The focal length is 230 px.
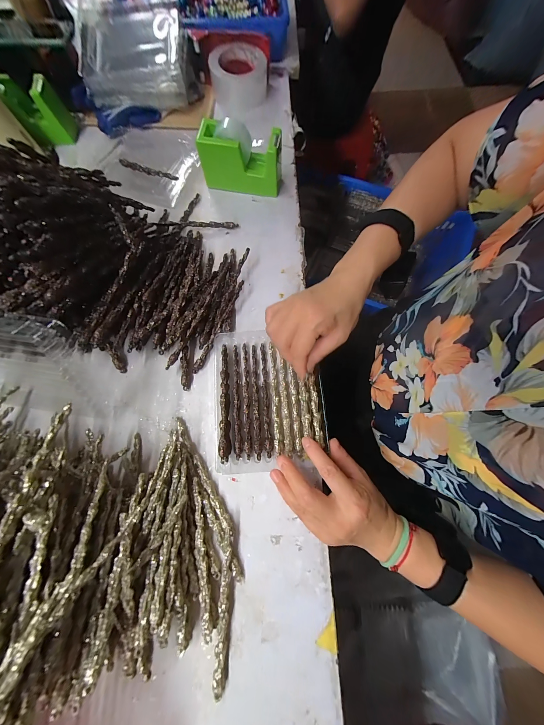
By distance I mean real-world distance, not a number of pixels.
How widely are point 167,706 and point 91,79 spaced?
897 millimetres

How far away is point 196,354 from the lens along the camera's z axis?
0.333 m

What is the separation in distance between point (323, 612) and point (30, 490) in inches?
12.20

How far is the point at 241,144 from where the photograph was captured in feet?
1.181

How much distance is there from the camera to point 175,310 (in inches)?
12.80

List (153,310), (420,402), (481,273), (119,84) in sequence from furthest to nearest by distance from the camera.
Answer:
(119,84) > (153,310) > (420,402) > (481,273)

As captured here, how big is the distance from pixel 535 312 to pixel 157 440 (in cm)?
39.4

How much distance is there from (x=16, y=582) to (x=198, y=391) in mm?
215

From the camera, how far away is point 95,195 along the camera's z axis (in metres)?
0.276

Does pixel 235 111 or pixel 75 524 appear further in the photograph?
pixel 235 111

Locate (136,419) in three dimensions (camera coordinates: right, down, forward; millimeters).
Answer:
(-184, 78, 316)

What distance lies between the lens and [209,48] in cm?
45.2

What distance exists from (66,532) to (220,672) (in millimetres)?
213

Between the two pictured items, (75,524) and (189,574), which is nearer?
(75,524)

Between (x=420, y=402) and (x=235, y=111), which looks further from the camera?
(x=235, y=111)

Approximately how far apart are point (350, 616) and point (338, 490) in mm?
608

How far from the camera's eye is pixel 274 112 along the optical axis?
47.0 centimetres

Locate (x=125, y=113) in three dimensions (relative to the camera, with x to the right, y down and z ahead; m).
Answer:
(-0.275, -0.468, 0.437)

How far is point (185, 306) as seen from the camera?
329 mm

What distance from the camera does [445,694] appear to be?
0.490 m

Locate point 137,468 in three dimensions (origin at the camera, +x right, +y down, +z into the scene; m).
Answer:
(-0.169, 0.133, 0.292)

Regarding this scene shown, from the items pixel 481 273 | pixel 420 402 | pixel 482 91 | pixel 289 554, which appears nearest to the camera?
pixel 481 273

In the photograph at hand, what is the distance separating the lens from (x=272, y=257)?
384 mm
